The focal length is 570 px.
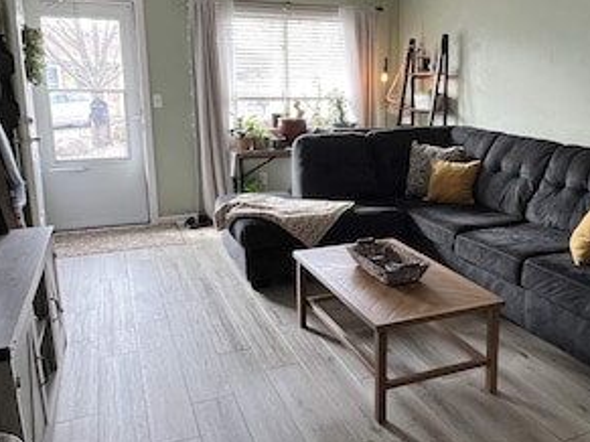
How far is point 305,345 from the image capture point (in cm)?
299

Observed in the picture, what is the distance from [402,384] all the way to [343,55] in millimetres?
4311

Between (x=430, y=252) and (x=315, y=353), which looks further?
(x=430, y=252)

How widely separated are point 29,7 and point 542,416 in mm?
4969

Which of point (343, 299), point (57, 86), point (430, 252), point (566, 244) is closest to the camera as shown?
point (343, 299)

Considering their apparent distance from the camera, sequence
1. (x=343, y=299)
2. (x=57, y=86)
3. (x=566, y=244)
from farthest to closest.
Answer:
(x=57, y=86) → (x=566, y=244) → (x=343, y=299)

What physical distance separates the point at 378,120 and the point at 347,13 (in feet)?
3.83

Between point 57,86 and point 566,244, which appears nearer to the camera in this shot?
point 566,244

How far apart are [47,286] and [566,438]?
2287 millimetres

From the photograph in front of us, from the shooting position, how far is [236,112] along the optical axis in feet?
18.6

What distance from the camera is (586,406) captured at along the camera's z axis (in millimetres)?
2273

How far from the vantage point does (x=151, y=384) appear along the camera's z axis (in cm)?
272

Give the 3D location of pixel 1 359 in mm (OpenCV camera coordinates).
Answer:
(-753, 359, 1657)

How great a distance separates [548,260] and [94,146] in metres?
4.17

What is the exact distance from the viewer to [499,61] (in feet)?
14.5

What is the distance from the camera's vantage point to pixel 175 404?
2.55m

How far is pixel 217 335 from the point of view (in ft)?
10.4

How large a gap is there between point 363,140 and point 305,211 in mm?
973

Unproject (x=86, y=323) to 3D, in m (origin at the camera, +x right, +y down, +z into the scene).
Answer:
(-1.12, 0.56, 3.42)

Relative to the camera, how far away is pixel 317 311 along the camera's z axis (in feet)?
9.97

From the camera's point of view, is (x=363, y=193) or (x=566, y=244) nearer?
(x=566, y=244)

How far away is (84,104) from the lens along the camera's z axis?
5.36m

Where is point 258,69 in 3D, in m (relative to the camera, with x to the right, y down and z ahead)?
(-0.32, -1.49, 5.66)
